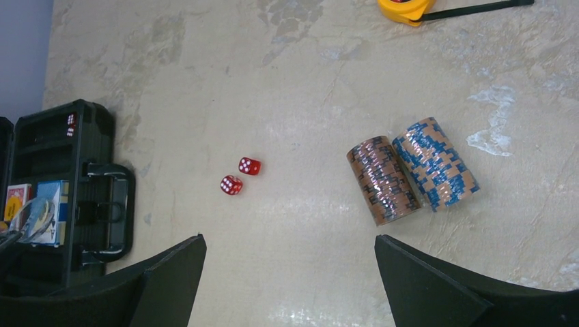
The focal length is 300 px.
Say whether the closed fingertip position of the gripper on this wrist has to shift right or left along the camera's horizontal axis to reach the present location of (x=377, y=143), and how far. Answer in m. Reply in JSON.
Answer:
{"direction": "right", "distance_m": 0.072}

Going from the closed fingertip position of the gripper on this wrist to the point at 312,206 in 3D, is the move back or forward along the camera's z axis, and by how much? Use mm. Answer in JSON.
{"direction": "forward", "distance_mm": 160}

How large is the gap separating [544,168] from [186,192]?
0.372 meters

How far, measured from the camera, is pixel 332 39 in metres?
0.318

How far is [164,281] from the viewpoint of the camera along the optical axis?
98mm

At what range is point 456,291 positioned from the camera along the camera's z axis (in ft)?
0.246

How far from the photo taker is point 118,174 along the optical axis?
1.384ft

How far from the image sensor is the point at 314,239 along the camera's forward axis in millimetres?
301

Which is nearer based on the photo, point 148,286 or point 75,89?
point 148,286

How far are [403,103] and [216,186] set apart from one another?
23.4 cm

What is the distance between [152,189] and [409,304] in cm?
39.7

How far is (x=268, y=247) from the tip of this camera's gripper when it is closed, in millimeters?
187

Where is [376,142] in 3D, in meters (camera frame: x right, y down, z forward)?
(0.068, -0.021, 0.248)

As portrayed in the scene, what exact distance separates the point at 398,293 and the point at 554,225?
0.185m

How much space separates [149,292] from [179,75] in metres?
0.392

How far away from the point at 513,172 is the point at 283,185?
208mm

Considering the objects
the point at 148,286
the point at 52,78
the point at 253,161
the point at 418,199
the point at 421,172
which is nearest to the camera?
the point at 148,286

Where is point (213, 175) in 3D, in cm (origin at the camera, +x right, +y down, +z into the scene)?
(-10.2, 1.0, 37.1)

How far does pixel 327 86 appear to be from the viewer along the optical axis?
0.314 m

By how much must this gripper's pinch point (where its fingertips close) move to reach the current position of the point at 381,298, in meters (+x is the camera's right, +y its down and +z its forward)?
(0.081, 0.083, 0.120)

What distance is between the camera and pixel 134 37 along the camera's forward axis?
48.0cm

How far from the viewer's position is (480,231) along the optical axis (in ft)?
0.781

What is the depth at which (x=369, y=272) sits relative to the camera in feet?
0.897

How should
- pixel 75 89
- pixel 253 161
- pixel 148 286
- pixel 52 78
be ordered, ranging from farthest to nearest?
pixel 52 78
pixel 75 89
pixel 253 161
pixel 148 286

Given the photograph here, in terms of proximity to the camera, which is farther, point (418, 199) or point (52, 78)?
point (52, 78)

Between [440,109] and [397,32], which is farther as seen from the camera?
[397,32]

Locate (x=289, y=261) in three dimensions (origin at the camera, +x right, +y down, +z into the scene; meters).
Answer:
(-0.005, 0.099, 0.311)
